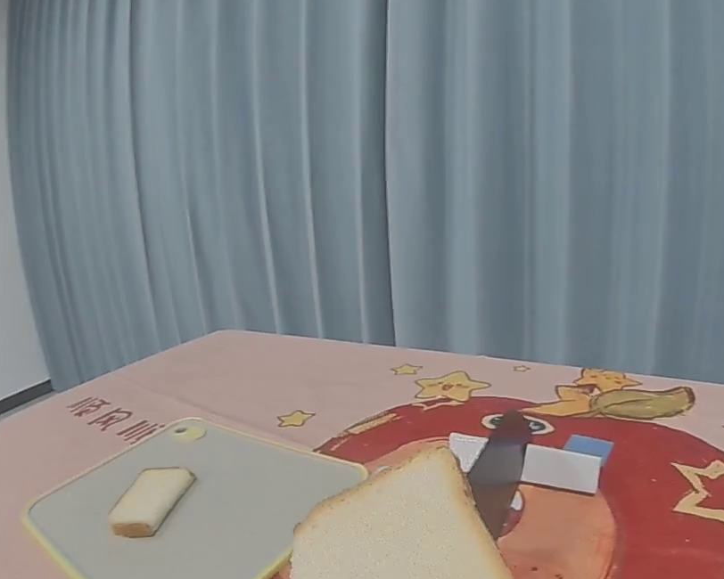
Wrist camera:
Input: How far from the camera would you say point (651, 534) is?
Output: 8.5 inches.
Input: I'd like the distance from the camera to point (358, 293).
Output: 50.3 inches.
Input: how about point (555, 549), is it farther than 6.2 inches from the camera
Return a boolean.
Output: True
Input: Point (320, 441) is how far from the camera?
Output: 16.1 inches.
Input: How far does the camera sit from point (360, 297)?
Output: 50.0 inches.
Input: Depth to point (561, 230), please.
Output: 36.8 inches.
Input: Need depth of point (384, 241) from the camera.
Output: 48.1 inches.
